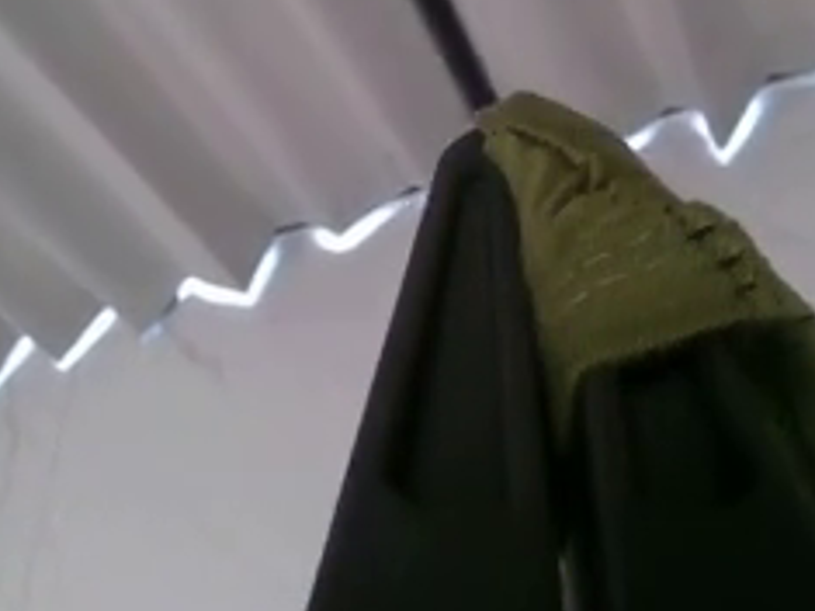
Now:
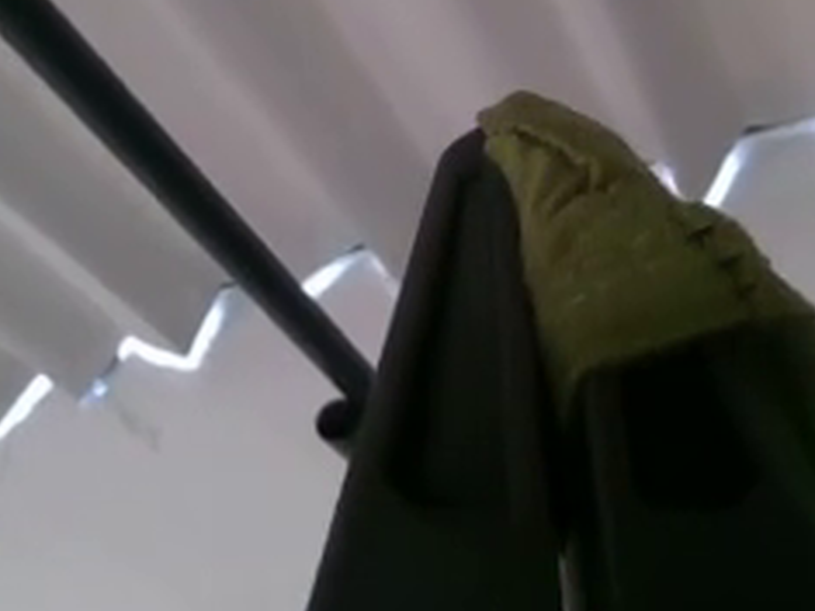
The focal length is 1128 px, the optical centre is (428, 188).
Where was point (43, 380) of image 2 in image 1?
[109, 313]
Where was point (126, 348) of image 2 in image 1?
[185, 289]
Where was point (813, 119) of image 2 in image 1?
out of view
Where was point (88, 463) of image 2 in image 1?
[153, 391]
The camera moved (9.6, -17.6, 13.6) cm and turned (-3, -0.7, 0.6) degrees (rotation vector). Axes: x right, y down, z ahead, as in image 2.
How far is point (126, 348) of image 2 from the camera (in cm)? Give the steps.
Match in image 1: (185, 289)
Lens distortion: small
Without the rotation = (185, 289) rotated by (3, 0.7, -0.6) degrees = (201, 232)
Shift in y = 232 - 348 = -116 px
Pixels from centre = 232 - 188 = 44 px
Depth = (focal length * move down - pixels from centre * move ahead) / shift = (1128 * (-17.6) - 44 * 13.6) / (-116) = (-19852.8 - 598.4) / (-116) = -20451.2 / (-116) = 176.3 cm
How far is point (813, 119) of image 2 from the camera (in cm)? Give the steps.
Match in image 1: out of view, so can't triangulate
Depth by eye ≈ 145.8 cm
